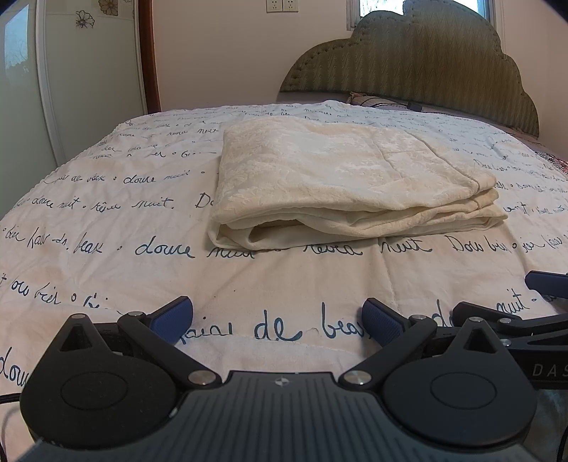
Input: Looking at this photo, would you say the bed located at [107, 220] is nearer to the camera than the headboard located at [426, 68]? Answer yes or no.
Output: Yes
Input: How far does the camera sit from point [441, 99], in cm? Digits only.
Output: 124.2
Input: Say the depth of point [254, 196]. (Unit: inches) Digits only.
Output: 6.4
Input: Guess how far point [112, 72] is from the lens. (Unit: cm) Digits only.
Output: 85.9
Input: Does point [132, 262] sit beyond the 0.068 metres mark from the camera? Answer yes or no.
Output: Yes
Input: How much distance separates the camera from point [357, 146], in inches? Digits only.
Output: 10.8
